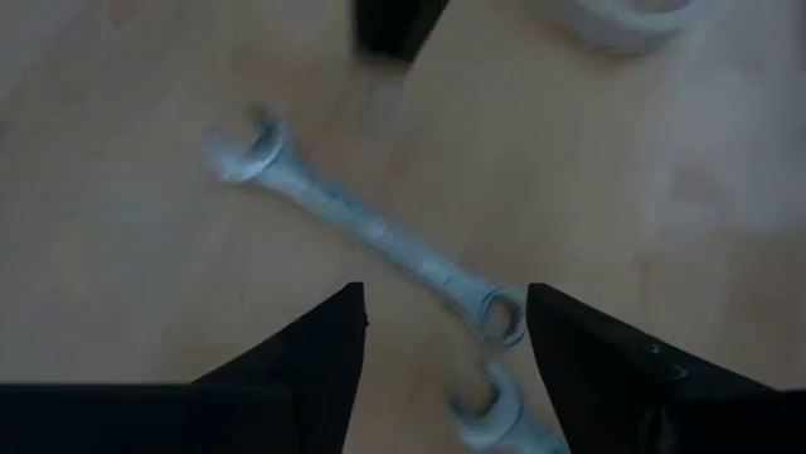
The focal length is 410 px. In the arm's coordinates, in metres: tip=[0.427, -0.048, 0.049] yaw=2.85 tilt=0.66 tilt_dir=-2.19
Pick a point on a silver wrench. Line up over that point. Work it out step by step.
Silver wrench: at (267, 164)
Spot straight below the gripper: (400, 311)
Offset right in the picture ≈ -0.053 m
Offset up in the picture ≈ 0.053 m
Picture right, in the arm's axes = (cos(yaw), sin(yaw)) = (cos(2.85), sin(2.85)) = (-0.958, 0.287)
Picture up, in the arm's axes = (-sin(yaw), cos(yaw)) = (-0.287, -0.958)
Move = offset right · picture right + offset up · picture up = -0.053 · (-0.958, 0.287) + 0.053 · (-0.287, -0.958) = (0.036, -0.066) m
New position = tip + move = (0.427, -0.048) + (0.036, -0.066) = (0.463, -0.114) m
Length of the move = √(0.036² + (-0.066)²) = 0.075 m
Lined up before the move (within 0.02 m)? 0.075 ≥ 0.02, so no
